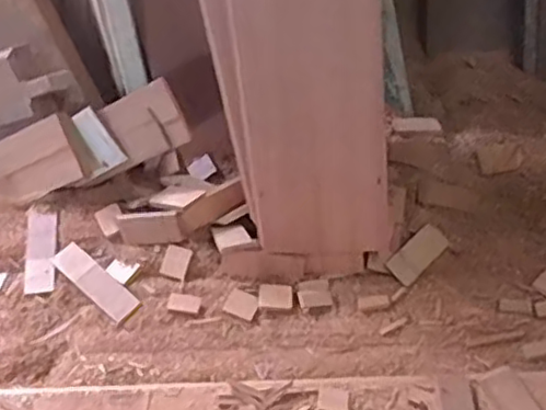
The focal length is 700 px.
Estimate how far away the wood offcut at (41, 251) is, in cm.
111.1
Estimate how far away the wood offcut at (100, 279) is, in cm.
107.2
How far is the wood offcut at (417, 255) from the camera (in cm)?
108.5
